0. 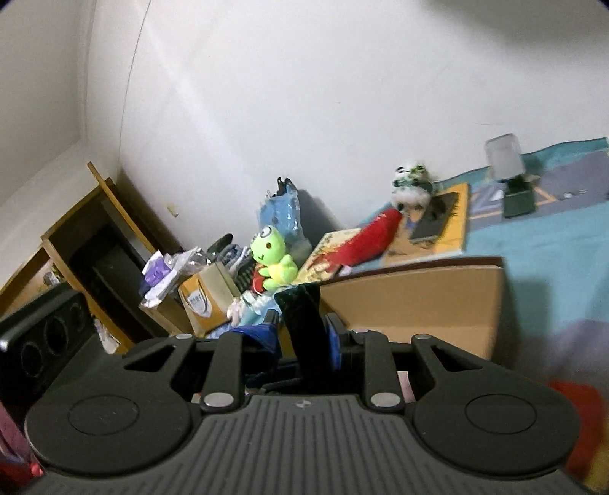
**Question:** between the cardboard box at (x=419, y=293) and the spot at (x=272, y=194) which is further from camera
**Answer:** the spot at (x=272, y=194)

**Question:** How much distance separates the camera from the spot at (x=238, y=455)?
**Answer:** about 4.2 centimetres

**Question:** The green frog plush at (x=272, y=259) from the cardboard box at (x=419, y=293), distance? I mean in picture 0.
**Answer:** about 50.5 centimetres

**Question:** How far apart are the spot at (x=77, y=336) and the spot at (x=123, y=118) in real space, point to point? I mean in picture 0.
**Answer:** about 160.3 centimetres

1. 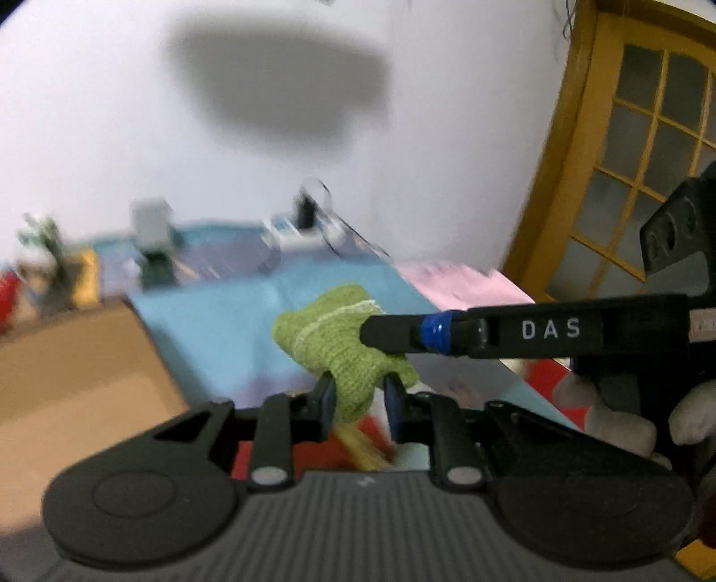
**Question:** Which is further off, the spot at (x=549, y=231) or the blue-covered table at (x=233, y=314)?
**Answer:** the spot at (x=549, y=231)

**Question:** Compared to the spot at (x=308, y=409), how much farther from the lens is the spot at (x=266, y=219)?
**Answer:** about 60.1 centimetres

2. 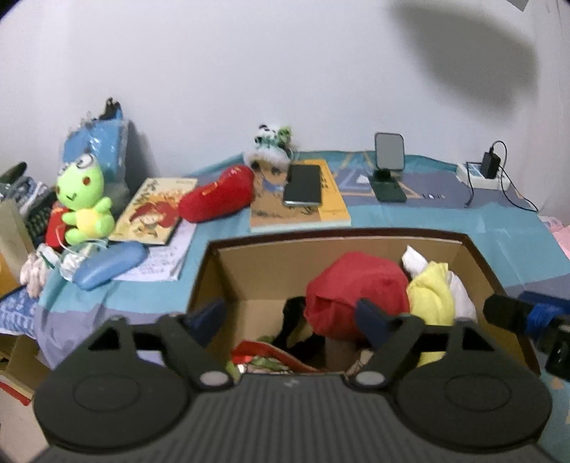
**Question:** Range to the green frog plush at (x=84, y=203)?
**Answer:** about 39.5 centimetres

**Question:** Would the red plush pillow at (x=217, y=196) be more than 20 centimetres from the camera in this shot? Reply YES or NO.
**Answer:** YES

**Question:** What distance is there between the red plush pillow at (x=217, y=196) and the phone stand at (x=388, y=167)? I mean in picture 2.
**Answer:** about 34.6 centimetres

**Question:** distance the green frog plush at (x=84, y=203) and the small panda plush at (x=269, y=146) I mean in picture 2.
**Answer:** about 40.5 centimetres

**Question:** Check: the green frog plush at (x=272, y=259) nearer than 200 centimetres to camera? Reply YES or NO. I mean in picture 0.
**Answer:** YES

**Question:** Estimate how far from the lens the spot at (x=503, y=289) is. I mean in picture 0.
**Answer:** about 20.3 centimetres

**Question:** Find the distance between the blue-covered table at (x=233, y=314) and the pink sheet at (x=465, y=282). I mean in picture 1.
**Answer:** about 62.5 centimetres

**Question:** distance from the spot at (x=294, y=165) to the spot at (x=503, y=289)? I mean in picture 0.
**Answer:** about 73.2 centimetres

